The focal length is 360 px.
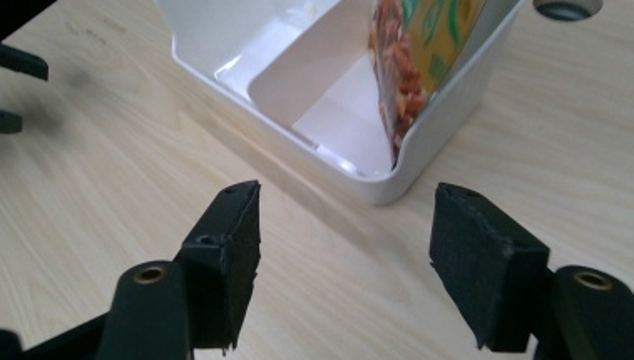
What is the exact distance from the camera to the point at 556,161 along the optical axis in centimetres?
23.9

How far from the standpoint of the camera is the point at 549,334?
0.07m

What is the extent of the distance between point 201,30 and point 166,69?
0.265 ft

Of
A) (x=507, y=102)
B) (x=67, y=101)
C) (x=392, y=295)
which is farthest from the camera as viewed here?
(x=67, y=101)

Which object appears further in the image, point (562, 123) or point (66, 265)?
point (66, 265)

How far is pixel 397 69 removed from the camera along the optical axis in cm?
19.6

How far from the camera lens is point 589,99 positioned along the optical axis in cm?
25.5

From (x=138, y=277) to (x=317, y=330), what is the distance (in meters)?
0.17

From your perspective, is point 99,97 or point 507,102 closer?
point 507,102

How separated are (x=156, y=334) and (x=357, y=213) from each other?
0.20m

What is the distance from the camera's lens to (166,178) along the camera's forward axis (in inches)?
11.82

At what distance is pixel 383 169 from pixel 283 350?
13.5 centimetres

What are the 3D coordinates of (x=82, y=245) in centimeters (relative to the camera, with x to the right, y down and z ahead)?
(-18.8, 5.2, 28.6)

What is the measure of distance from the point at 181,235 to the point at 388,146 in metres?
0.17

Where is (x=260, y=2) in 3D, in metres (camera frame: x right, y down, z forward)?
(-0.054, -0.168, 0.342)

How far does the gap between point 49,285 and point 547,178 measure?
36.6 cm

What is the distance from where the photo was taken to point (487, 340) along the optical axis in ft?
0.25

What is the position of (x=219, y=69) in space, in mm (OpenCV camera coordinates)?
(-91, -104, 340)

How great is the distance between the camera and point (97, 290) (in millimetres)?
264

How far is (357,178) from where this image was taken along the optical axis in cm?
20.3

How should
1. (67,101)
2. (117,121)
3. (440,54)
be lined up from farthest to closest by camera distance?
(67,101) → (117,121) → (440,54)

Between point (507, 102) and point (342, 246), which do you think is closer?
point (342, 246)

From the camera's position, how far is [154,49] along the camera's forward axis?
0.39 meters
